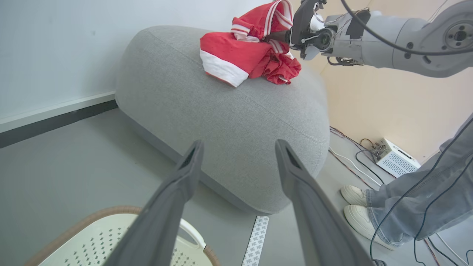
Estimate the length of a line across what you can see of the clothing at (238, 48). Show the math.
Physical span: about 18.9 cm
Opposite edges: (200, 54), (282, 42)
Span in the image = sqrt((282 - 200)^2 + (54 - 42)^2) = 83 px
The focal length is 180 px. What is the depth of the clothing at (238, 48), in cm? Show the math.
Distance from the camera = focal length * physical span / span in the image = 180 * 18.9 / 83 = 41.0 cm
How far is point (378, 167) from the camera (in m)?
1.35
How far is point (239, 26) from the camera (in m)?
0.40
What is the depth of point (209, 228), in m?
0.47
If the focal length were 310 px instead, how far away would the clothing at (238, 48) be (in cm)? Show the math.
Distance from the camera = focal length * physical span / span in the image = 310 * 18.9 / 83 = 70.6 cm
